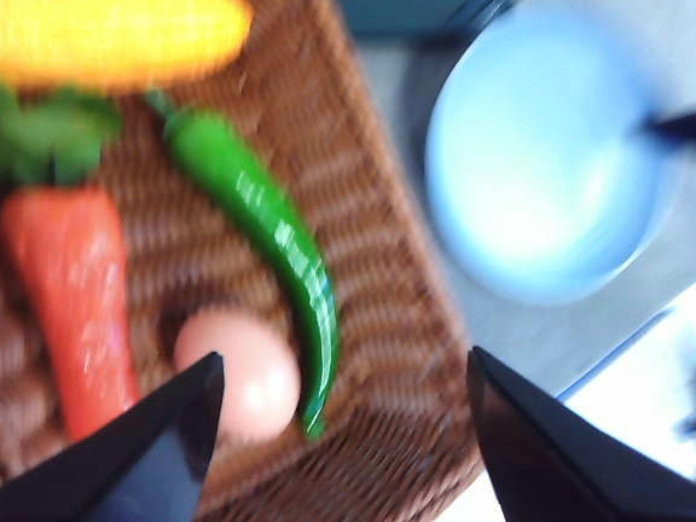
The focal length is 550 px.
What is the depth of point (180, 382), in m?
0.107
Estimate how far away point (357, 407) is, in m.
0.291
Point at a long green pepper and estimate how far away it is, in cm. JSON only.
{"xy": [206, 146], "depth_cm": 24.2}
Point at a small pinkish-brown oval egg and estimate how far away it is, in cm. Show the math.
Pixel: (261, 394)
Opposite edges: (202, 311), (280, 431)
Span in the image = sqrt((280 - 202)**2 + (431 - 311)**2) = 143 px
Real span ~ 6.0 cm
Distance = focal length * real span / span in the image = 550 * 6.0 / 143 = 23.1 cm
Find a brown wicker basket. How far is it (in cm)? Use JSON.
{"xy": [395, 454], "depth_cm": 26.2}
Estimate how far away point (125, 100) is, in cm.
25.6
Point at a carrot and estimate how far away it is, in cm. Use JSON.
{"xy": [61, 235], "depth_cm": 19.5}
